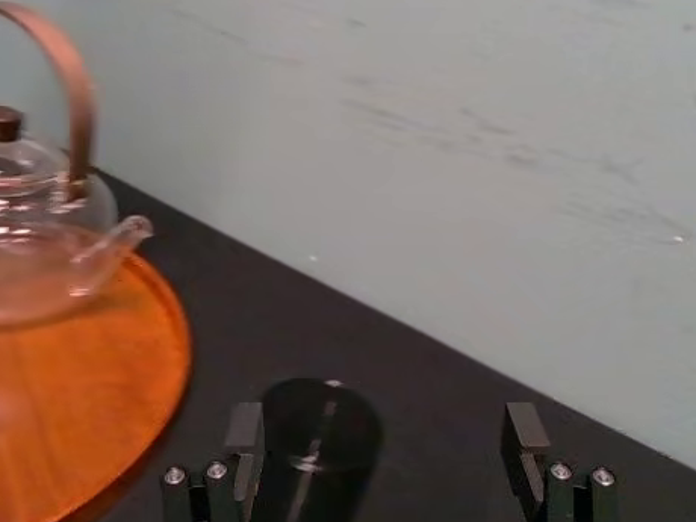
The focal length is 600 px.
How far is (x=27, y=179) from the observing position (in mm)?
366

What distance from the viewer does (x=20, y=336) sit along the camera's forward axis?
1.249 feet

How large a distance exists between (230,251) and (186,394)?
19.8cm

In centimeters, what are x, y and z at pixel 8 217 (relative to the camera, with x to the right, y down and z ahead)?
(-20.3, -2.6, 35.8)

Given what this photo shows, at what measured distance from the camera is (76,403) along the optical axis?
34.6 centimetres

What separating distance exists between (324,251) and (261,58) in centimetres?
18.1

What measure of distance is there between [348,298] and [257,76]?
214 mm

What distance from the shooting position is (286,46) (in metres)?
0.51

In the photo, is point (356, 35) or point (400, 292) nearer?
point (356, 35)

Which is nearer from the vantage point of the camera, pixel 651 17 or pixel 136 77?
pixel 651 17

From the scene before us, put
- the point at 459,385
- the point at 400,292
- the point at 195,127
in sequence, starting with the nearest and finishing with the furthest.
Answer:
the point at 459,385
the point at 400,292
the point at 195,127

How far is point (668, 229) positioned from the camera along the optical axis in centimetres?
41.5

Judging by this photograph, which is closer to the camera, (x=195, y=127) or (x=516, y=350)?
(x=516, y=350)

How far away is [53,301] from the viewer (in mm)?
383

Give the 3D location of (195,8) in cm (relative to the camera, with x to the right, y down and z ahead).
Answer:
(-13.8, -23.0, 53.6)

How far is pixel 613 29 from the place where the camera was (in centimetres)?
39.1

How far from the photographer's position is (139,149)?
616 millimetres

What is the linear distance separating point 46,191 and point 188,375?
0.480 feet

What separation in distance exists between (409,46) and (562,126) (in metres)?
0.13

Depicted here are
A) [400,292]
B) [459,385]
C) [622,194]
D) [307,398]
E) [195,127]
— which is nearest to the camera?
[307,398]

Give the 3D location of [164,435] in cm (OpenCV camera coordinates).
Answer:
(-10.4, 9.8, 34.1)

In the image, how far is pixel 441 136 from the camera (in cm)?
46.9

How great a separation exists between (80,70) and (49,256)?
0.11 m
